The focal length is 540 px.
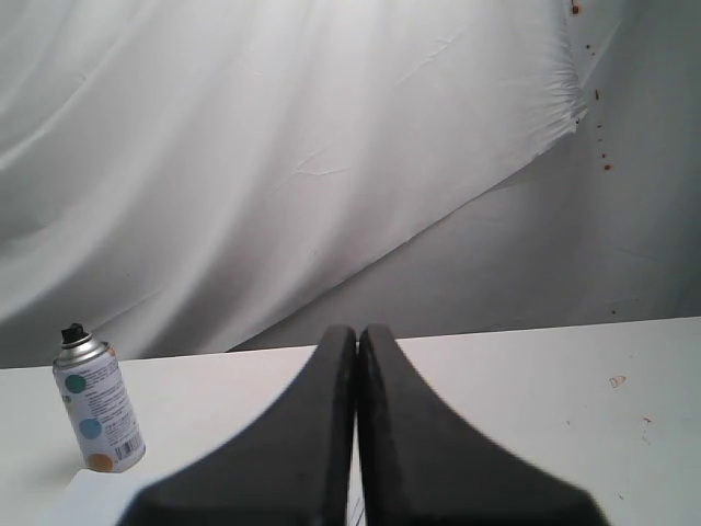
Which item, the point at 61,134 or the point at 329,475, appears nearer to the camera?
the point at 329,475

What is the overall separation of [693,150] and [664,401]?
1.632ft

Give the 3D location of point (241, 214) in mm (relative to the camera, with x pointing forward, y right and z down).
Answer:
(1016, -203, -48)

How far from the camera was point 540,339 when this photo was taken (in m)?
0.667

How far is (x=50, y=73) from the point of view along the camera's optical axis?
107.5 cm

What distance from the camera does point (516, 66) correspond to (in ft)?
2.773

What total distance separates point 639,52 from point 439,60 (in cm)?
29.3

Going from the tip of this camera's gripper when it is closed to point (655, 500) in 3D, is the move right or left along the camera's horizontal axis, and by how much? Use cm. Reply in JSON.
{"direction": "right", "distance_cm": 21.8}

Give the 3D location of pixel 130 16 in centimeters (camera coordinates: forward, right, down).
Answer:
(100.2, -40.1, -41.0)

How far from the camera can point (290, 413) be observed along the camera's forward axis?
78mm

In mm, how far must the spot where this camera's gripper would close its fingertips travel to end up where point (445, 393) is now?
502

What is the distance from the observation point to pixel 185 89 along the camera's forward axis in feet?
3.285

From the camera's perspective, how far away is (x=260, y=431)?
73 mm

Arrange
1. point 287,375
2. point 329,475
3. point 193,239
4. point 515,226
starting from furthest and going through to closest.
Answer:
point 193,239, point 515,226, point 287,375, point 329,475

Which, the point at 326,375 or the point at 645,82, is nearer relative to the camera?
the point at 326,375

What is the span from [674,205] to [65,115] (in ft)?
3.671

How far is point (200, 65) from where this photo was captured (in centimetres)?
98.1

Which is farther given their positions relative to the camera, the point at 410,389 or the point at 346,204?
the point at 346,204

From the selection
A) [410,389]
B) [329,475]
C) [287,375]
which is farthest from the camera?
[287,375]

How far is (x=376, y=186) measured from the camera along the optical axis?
946 millimetres

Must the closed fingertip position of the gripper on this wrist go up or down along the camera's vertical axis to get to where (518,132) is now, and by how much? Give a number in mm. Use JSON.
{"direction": "up", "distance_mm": 207}

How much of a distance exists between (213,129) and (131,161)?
201 mm

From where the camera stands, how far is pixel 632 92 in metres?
0.830

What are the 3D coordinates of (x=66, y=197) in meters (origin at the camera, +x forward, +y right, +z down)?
(1.144, -0.595, -0.088)

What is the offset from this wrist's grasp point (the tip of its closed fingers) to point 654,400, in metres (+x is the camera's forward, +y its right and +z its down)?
(0.383, 0.280, 0.115)

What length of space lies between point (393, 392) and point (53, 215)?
1258 mm

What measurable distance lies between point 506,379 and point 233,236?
24.18 inches
